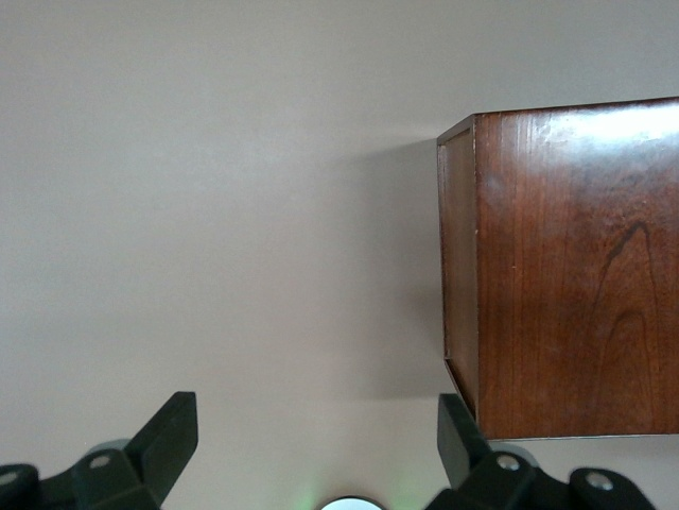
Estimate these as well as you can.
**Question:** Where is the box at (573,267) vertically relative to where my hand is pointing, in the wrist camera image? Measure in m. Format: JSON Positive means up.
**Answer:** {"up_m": 0.033}

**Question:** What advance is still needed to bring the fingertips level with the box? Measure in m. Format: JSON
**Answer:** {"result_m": 0.247}

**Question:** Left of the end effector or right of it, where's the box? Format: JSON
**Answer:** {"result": "right"}

